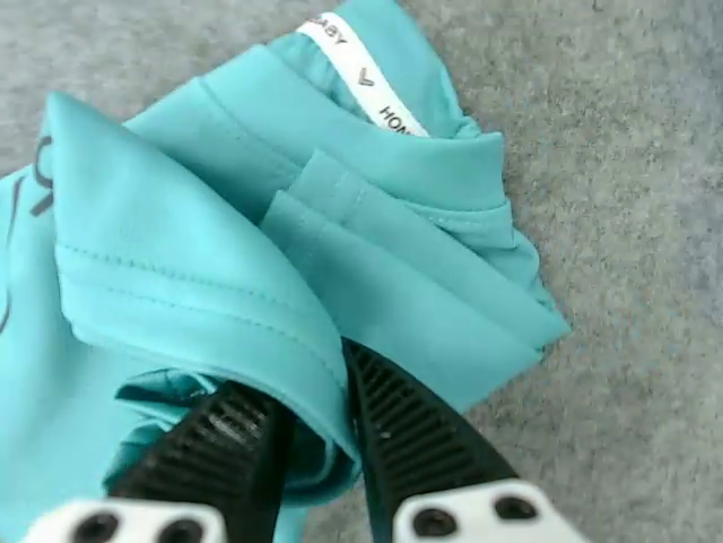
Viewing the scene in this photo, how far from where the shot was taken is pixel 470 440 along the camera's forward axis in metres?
0.091

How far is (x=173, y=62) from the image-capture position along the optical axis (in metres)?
0.158

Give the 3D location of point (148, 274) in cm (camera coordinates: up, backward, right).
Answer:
(-0.1, -10.7, -4.2)

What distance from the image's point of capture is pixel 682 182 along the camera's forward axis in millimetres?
175

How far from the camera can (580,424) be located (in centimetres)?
18.4

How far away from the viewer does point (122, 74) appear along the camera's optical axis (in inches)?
6.20

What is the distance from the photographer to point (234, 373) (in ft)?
0.336

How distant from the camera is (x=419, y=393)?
0.341 feet

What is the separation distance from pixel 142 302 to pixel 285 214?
4.7cm

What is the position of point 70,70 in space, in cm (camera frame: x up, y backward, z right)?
(6.0, -15.6, -8.5)

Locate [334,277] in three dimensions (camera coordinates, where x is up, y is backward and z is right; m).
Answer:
(-0.003, -0.145, -0.004)

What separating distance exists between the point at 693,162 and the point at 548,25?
0.068 metres

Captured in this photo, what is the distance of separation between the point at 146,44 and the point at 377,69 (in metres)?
0.071

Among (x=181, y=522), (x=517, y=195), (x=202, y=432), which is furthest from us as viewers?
(x=517, y=195)

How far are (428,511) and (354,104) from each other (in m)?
0.110

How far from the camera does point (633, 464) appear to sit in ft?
0.615

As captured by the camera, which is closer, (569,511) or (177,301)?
(177,301)

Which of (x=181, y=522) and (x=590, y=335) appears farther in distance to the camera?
(x=590, y=335)

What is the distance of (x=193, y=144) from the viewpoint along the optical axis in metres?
0.142

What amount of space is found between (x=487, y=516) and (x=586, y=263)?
12.6cm

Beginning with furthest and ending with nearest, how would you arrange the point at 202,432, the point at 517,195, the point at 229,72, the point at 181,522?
the point at 517,195, the point at 229,72, the point at 202,432, the point at 181,522

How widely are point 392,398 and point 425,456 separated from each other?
1.7 centimetres
